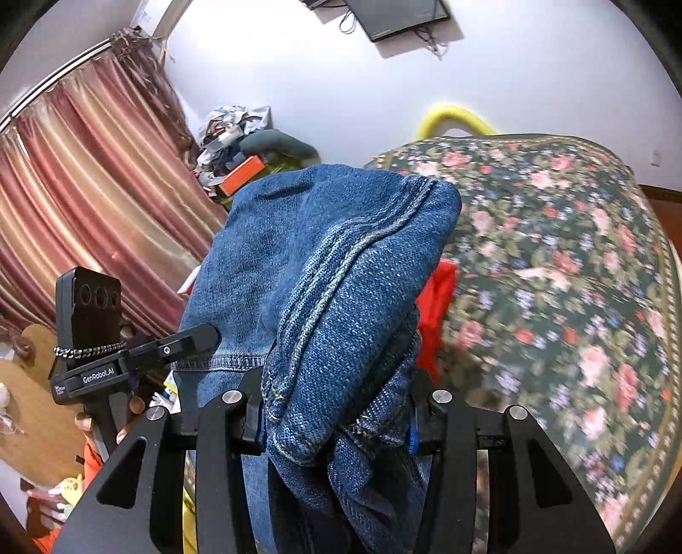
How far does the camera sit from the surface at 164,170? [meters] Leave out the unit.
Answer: 1.419
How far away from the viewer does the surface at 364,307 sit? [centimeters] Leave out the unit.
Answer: 7.1
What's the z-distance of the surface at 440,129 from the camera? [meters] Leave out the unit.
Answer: 1.081
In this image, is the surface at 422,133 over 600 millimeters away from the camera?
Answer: yes
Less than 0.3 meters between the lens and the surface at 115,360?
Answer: yes
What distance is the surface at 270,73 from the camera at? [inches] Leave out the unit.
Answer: 46.1
